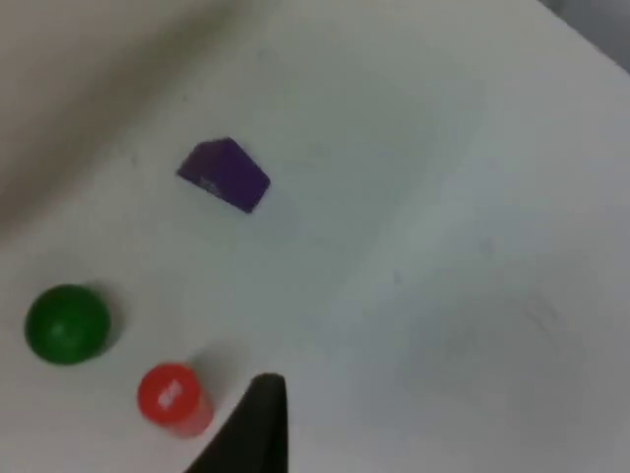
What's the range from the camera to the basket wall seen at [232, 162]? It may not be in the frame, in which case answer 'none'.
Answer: none
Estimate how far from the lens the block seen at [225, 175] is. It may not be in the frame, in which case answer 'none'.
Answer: ~14.8 inches.
